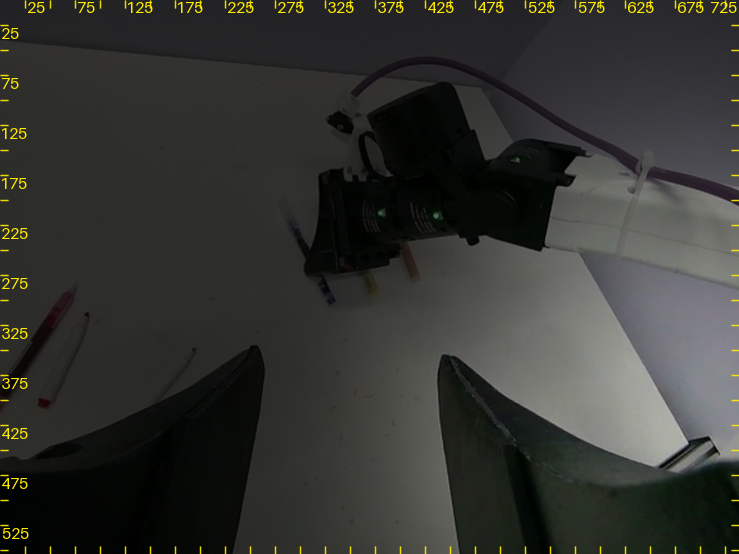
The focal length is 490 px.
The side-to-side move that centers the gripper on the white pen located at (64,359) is 25.1 cm to the left.
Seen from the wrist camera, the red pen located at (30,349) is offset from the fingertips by 27.4 cm to the left.
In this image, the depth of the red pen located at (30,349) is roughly 39.9 cm.
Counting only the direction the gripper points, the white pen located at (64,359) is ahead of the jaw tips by 13.9 cm.
